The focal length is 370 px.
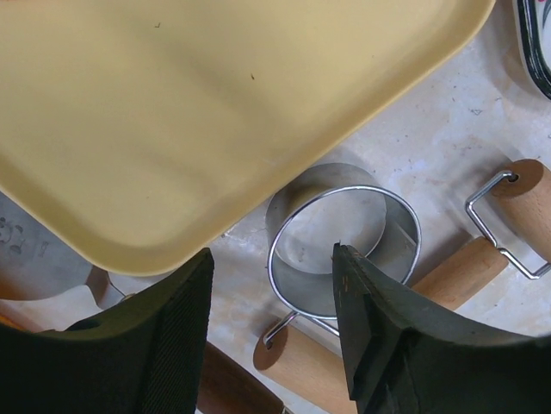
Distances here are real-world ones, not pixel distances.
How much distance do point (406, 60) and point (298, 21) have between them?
0.167 ft

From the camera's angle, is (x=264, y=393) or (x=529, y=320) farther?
(x=529, y=320)

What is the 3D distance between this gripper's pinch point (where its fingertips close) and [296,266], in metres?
0.058

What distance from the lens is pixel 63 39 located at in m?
0.148

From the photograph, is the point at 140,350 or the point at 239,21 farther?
the point at 239,21

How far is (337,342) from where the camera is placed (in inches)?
9.06

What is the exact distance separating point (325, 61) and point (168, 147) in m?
0.079

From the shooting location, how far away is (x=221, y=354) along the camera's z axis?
0.562 feet

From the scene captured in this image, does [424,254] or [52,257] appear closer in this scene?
[52,257]

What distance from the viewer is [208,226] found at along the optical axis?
184mm

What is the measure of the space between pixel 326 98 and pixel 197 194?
75 mm

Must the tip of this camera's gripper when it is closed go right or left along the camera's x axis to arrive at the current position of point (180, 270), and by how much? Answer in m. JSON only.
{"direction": "left", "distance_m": 0.031}

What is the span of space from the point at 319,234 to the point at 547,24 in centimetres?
14.1

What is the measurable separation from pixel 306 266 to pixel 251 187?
58 mm

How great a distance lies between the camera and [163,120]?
16.5cm

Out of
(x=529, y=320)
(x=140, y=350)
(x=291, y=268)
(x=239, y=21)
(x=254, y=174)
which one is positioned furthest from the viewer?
(x=529, y=320)

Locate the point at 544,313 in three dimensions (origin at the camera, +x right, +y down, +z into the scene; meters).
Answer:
(0.179, 0.071, 0.243)

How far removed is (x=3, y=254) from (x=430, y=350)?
203 millimetres

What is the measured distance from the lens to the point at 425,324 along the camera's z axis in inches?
2.91

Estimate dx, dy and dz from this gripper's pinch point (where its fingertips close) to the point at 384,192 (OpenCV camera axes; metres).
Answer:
(0.044, -0.025, 0.006)

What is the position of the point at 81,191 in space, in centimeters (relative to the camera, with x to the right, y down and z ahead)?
(-9.1, -0.7, 17.4)

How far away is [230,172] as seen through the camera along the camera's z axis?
0.178 metres

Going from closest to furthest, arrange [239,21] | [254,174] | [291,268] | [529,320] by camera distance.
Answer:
[239,21], [254,174], [291,268], [529,320]

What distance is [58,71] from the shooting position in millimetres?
152

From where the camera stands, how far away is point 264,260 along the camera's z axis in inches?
7.99

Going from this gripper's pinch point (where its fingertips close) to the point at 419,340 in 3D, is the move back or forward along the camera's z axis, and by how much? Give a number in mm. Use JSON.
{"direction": "back", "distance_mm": 85}

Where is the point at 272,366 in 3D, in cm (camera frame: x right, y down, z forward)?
(-0.2, 8.5, 19.8)
